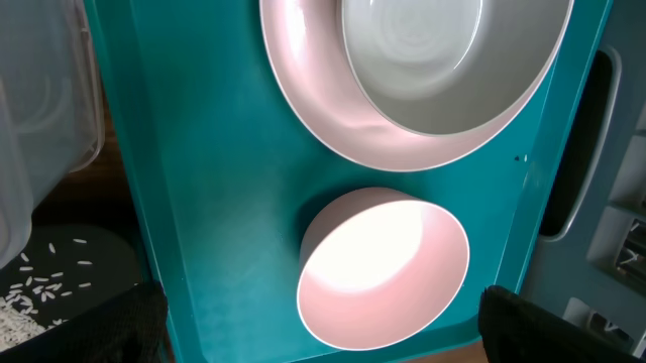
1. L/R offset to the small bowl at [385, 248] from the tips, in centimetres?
right by 4.9
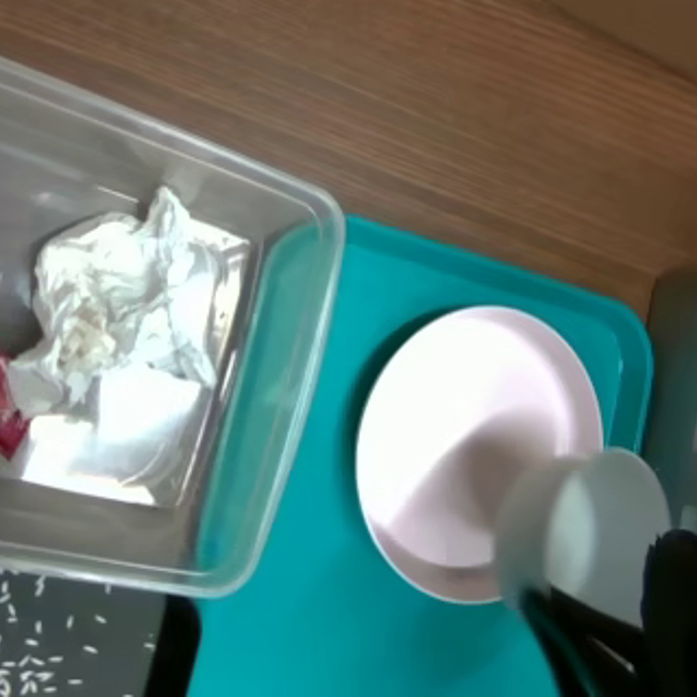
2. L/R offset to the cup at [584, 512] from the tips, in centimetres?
right by 15.0
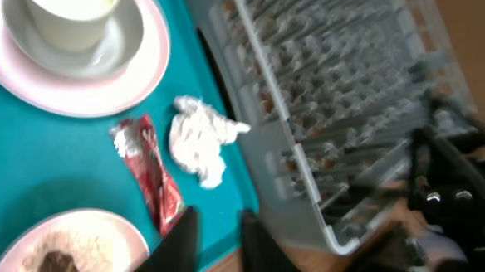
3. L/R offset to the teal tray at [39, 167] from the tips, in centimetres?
left by 17.2
